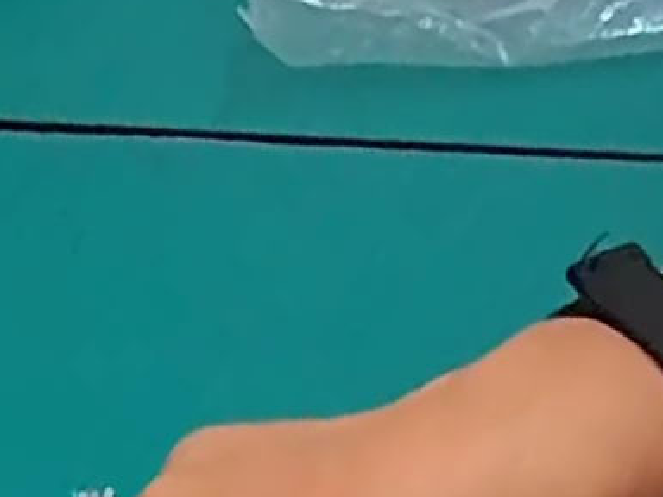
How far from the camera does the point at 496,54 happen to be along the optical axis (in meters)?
0.48

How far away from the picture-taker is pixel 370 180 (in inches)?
19.25

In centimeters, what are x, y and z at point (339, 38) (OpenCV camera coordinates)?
(0.4, -8.6, 49.3)

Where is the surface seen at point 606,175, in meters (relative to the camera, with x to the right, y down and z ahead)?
(0.106, -0.028, 0.456)

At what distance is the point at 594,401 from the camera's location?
26.3cm

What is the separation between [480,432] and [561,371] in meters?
0.03

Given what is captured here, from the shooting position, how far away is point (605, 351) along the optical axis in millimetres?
274

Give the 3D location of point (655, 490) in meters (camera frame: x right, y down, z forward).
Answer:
(0.070, 0.052, 0.254)

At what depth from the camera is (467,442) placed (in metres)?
0.26

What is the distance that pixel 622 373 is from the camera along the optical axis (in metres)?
0.27

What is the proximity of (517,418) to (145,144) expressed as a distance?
27.5 centimetres

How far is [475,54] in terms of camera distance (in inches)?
19.05

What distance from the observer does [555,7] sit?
0.48 meters

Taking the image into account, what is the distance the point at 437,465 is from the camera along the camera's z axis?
10.06 inches
